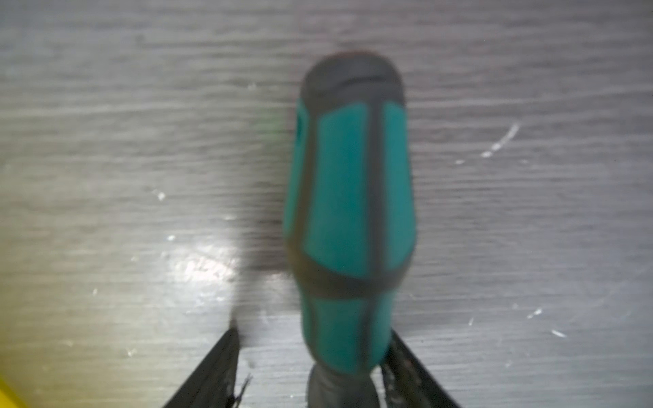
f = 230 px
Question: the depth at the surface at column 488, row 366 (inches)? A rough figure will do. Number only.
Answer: 4

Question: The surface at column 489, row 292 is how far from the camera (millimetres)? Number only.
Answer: 85

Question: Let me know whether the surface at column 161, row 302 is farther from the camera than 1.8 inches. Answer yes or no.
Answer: yes

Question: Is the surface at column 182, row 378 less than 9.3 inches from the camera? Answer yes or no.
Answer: yes

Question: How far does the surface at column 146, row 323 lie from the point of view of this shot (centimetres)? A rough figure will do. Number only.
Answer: 9

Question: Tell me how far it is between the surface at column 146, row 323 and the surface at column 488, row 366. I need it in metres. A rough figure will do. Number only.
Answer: 0.14

